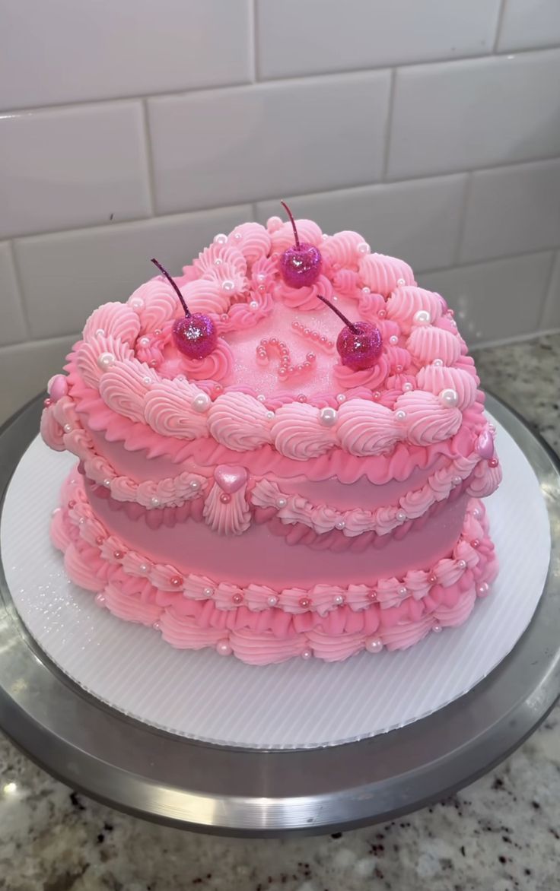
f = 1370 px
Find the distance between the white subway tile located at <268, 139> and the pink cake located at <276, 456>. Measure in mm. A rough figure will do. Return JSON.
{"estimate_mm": 260}

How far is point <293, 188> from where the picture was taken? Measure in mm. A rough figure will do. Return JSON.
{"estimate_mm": 846}

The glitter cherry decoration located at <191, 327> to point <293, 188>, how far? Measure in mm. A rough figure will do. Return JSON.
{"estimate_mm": 218}

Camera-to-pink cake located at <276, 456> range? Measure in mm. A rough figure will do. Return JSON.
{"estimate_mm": 641}

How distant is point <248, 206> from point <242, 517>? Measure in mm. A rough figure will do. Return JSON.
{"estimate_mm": 269}

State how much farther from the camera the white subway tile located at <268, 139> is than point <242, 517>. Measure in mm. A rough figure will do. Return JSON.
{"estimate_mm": 175}

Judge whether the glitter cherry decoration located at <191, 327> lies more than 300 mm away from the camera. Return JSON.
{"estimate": true}

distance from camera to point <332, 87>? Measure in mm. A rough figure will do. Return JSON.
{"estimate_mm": 809}

